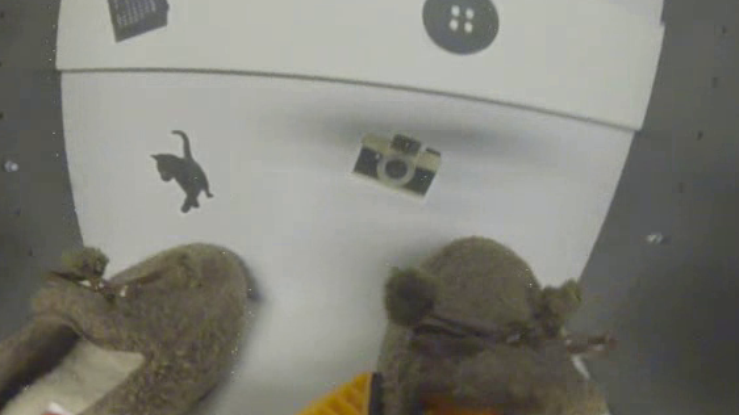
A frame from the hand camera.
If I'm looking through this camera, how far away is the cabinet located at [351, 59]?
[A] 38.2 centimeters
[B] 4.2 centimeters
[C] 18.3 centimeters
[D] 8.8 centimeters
[C] 18.3 centimeters
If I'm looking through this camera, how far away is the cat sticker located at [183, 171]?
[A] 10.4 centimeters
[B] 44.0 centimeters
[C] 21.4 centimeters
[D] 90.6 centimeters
[C] 21.4 centimeters
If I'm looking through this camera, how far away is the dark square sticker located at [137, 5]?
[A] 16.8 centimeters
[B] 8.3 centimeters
[A] 16.8 centimeters
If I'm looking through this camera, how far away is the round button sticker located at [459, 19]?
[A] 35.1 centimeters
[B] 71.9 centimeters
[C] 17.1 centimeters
[C] 17.1 centimeters
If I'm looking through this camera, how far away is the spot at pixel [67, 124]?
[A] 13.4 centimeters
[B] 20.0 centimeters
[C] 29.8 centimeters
[B] 20.0 centimeters
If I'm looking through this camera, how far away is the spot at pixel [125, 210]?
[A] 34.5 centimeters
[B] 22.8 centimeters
[B] 22.8 centimeters
